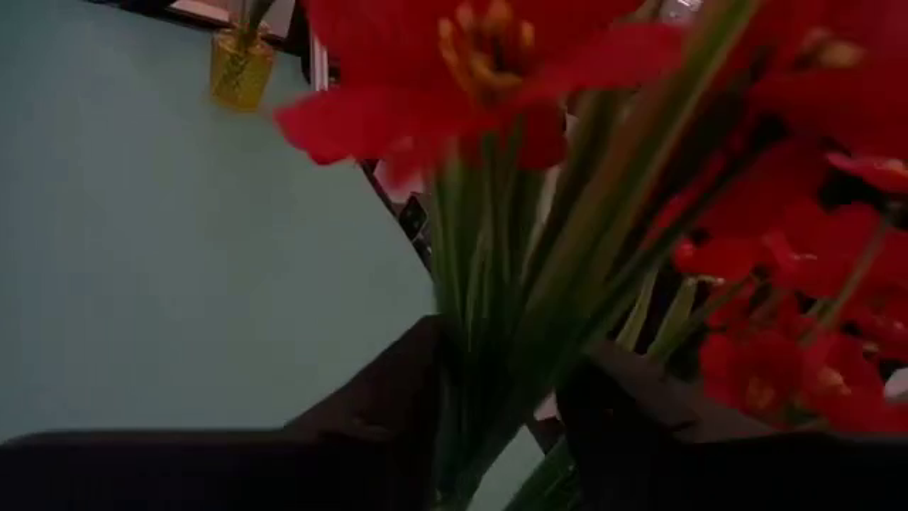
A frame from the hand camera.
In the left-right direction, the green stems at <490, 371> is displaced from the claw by 0.4cm to the left.
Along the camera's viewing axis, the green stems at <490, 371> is 8.7cm out.
